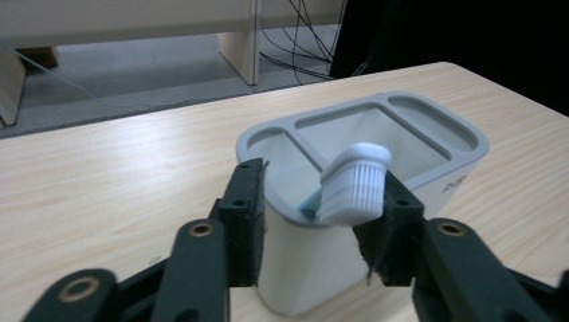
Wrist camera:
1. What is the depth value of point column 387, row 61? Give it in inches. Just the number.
51.4
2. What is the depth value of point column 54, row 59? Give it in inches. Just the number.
64.9
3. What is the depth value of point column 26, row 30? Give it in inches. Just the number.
41.9
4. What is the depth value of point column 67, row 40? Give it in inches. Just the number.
44.8
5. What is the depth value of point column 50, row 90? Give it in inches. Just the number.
57.4
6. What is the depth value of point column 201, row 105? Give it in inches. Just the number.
14.9
